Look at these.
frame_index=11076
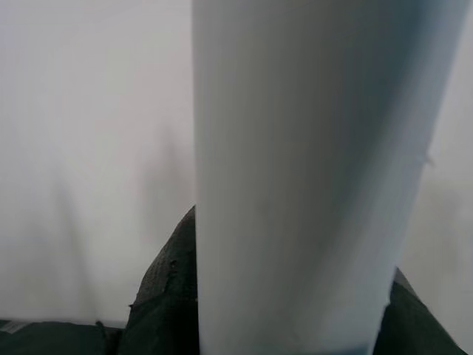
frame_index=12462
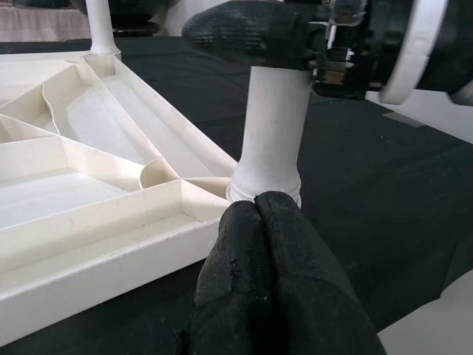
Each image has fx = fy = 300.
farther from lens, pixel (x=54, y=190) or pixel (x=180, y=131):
Pixel (x=180, y=131).
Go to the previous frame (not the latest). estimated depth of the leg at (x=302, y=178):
6.1 cm.
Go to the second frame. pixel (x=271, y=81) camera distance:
16.4 cm.
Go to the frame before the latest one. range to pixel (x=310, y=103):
6.5 cm.
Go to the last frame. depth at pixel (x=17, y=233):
17.7 cm.
